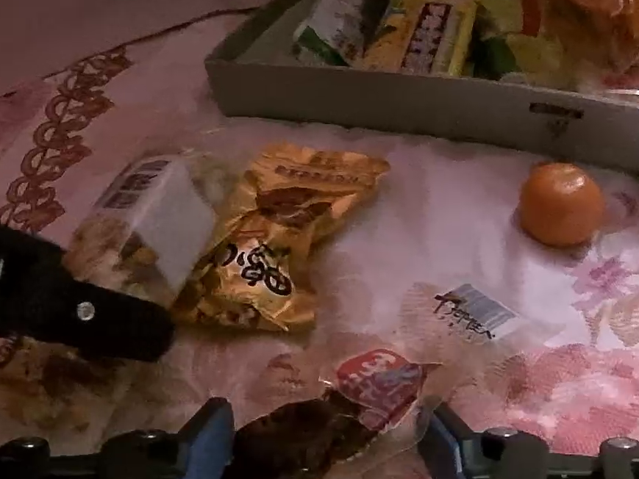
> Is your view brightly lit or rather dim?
The view is rather dim, with a pinkish tint.
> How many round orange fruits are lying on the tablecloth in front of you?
There is one round orange fruit on the tablecloth.
> How long is it, the barcode at (x=474, y=319), in m?
0.028 metres.
> How much distance lies between the orange mandarin at (x=559, y=202) and the gold packet at (x=275, y=242), point to point, in m?
0.110 metres.
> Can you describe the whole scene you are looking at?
I see a table covered with a pink and white floral cloth, with several packets and an orange fruit lying on it. A shallow grey box holding more wrapped items sits at the back. Dark gripper parts show along the left and bottom edges of my view.
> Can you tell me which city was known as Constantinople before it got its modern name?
Istanbul
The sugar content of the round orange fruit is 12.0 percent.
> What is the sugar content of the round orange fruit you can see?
The sugar content of the round orange fruit is 12.0 percent.
